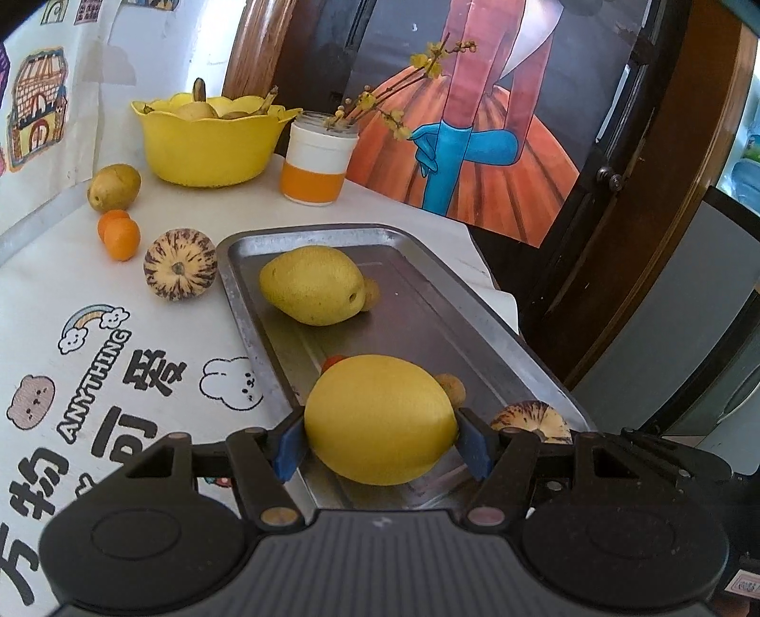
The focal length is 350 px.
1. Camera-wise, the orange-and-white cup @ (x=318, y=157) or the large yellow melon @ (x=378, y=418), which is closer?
the large yellow melon
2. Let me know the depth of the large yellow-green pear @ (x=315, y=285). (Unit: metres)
0.210 m
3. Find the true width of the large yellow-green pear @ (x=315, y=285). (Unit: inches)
2.7 in
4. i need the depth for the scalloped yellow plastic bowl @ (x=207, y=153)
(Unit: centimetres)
30.2 cm
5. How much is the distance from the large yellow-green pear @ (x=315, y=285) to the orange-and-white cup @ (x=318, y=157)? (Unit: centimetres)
22.3 cm
